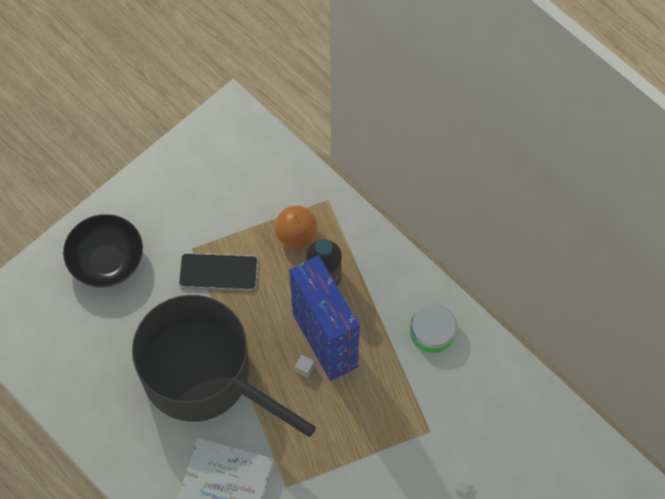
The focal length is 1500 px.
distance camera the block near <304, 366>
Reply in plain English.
Approximately 2.67 meters.
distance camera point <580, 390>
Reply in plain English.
Approximately 3.45 meters.
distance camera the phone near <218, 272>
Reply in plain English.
Approximately 2.77 meters.
